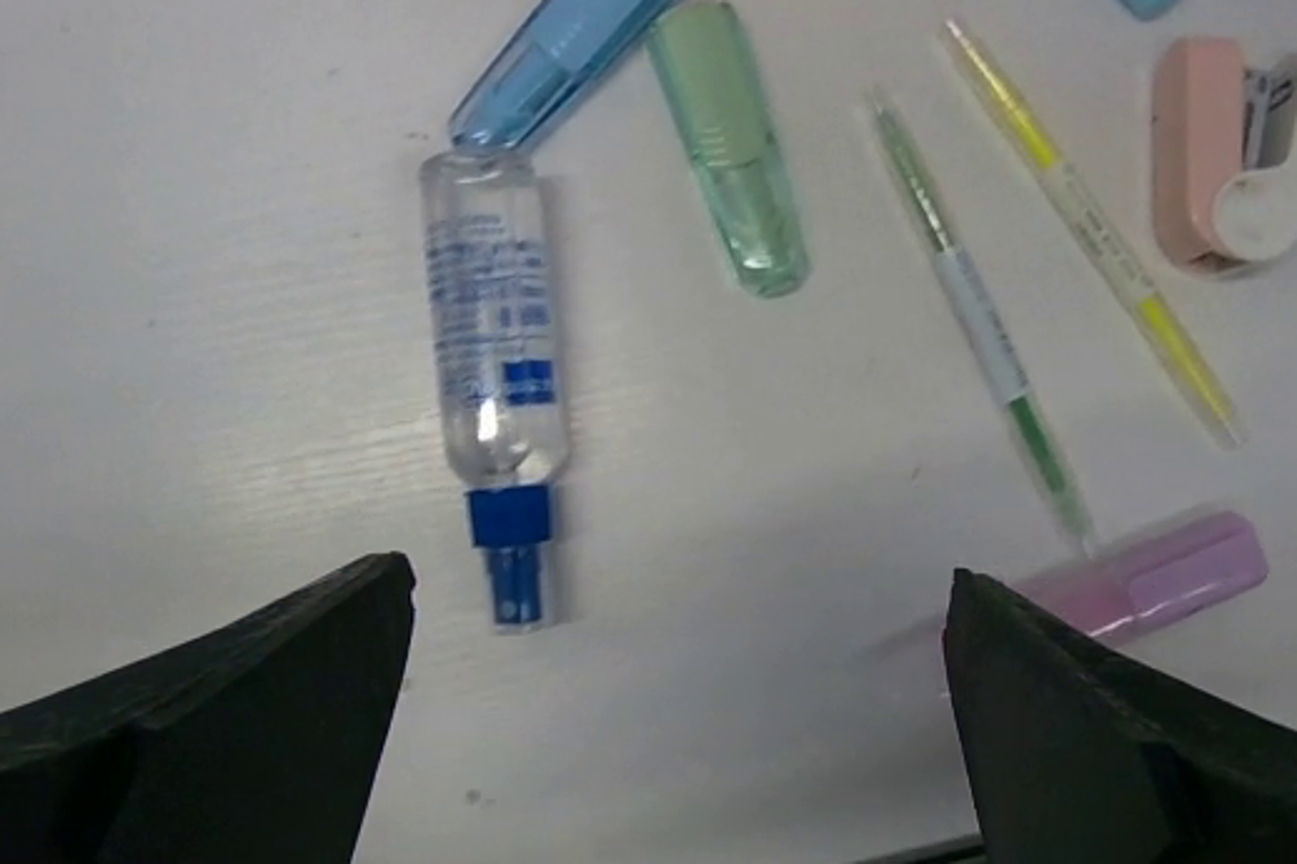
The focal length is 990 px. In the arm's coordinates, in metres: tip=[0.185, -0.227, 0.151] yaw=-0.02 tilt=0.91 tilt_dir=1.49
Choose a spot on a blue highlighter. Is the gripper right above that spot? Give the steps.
Blue highlighter: pixel (567, 36)
Where the gripper would land: (656, 544)
Offset right in the image ~ -0.026 m
Offset up in the image ~ 0.143 m
Image right, in the arm's axes = (cos(yaw), sin(yaw)) = (cos(-0.02), sin(-0.02)) = (1.000, -0.020)
Image up, in the arm's axes = (-sin(yaw), cos(yaw)) = (0.020, 1.000)
Move = offset right * image right + offset up * image up = -0.026 * (1.000, -0.020) + 0.143 * (0.020, 1.000) = (-0.023, 0.144) m
New position = tip + move = (0.185, -0.227) + (-0.023, 0.144) = (0.162, -0.083) m
Distance to move = sqrt((-0.023)**2 + 0.144**2) = 0.146 m
Lined up (within 0.02 m)? 0.146 >= 0.02, so no
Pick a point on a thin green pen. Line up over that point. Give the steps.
Thin green pen: pixel (982, 319)
Where the gripper would land: (656, 544)
Offset right in the image ~ 0.097 m
Offset up in the image ~ 0.067 m
Image right, in the arm's axes = (cos(yaw), sin(yaw)) = (cos(-0.02), sin(-0.02)) = (1.000, -0.020)
Image up, in the arm's axes = (-sin(yaw), cos(yaw)) = (0.020, 1.000)
Move = offset right * image right + offset up * image up = 0.097 * (1.000, -0.020) + 0.067 * (0.020, 1.000) = (0.098, 0.065) m
New position = tip + move = (0.185, -0.227) + (0.098, 0.065) = (0.283, -0.162) m
Distance to move = sqrt(0.098**2 + 0.065**2) = 0.118 m
Already lined up (within 0.02 m)? 0.118 >= 0.02, so no
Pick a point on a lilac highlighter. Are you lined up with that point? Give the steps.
Lilac highlighter: pixel (1150, 574)
Where the gripper would land: (656, 544)
Offset right in the image ~ 0.144 m
Offset up in the image ~ -0.008 m
Image right, in the arm's axes = (cos(yaw), sin(yaw)) = (cos(-0.02), sin(-0.02)) = (1.000, -0.020)
Image up, in the arm's axes = (-sin(yaw), cos(yaw)) = (0.020, 1.000)
Move = offset right * image right + offset up * image up = 0.144 * (1.000, -0.020) + (-0.008) * (0.020, 1.000) = (0.144, -0.011) m
New position = tip + move = (0.185, -0.227) + (0.144, -0.011) = (0.329, -0.238) m
Distance to move = sqrt(0.144**2 + (-0.011)**2) = 0.144 m
Lined up (within 0.02 m)? 0.144 >= 0.02, so no
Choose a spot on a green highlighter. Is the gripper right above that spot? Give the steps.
Green highlighter: pixel (732, 144)
Where the gripper would land: (656, 544)
Offset right in the image ~ 0.021 m
Offset up in the image ~ 0.113 m
Image right, in the arm's axes = (cos(yaw), sin(yaw)) = (cos(-0.02), sin(-0.02)) = (1.000, -0.020)
Image up, in the arm's axes = (-sin(yaw), cos(yaw)) = (0.020, 1.000)
Move = offset right * image right + offset up * image up = 0.021 * (1.000, -0.020) + 0.113 * (0.020, 1.000) = (0.023, 0.113) m
New position = tip + move = (0.185, -0.227) + (0.023, 0.113) = (0.208, -0.114) m
Distance to move = sqrt(0.023**2 + 0.113**2) = 0.115 m
Lined up (within 0.02 m)? 0.115 >= 0.02, so no
